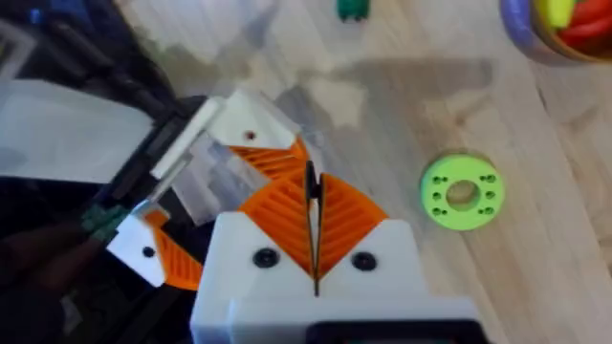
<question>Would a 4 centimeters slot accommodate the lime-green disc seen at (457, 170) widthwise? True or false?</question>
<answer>False.</answer>
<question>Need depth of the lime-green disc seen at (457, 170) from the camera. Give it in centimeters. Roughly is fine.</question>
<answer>39</answer>
